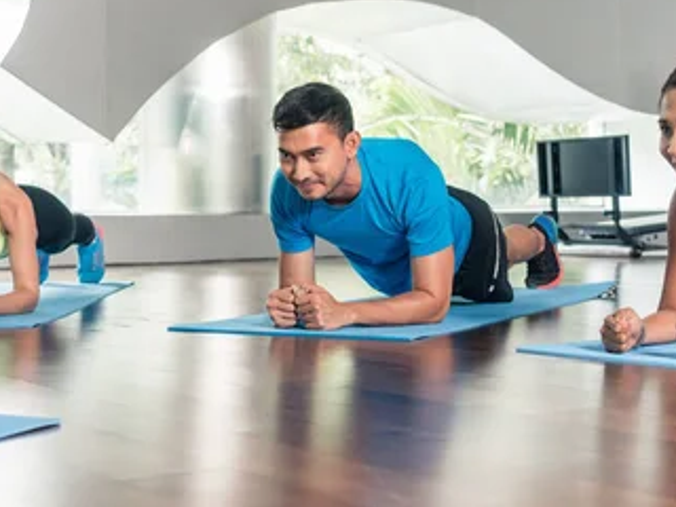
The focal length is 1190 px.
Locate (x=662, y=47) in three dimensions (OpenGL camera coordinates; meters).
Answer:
(2.43, 1.55, -9.05)

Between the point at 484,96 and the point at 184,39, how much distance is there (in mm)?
3103

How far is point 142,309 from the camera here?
12.5 feet

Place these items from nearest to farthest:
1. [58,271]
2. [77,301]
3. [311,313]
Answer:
[311,313], [77,301], [58,271]

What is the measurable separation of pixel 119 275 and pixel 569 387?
3739 mm

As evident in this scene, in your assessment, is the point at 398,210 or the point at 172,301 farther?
the point at 172,301

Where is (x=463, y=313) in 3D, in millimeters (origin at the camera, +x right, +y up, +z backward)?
(364, -175, -3494)

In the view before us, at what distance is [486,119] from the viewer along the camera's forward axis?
30.4 feet

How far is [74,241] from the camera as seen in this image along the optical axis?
189 inches

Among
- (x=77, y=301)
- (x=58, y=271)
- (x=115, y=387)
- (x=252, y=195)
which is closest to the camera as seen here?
(x=115, y=387)

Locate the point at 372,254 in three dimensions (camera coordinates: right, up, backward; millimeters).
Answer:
(94, -3, -3231)

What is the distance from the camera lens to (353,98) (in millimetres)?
8413

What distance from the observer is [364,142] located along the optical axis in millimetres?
2986

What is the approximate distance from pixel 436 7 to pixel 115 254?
2.72 meters

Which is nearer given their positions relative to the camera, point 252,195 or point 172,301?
point 172,301

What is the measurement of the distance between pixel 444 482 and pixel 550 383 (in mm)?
867

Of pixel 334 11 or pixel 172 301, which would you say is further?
pixel 334 11

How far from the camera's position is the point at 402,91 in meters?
8.74

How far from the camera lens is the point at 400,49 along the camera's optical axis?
8500mm

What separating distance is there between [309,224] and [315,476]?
1621mm

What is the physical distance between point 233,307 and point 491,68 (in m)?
5.14

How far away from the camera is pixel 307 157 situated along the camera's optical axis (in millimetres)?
2727

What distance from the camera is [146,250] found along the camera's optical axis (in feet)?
21.8
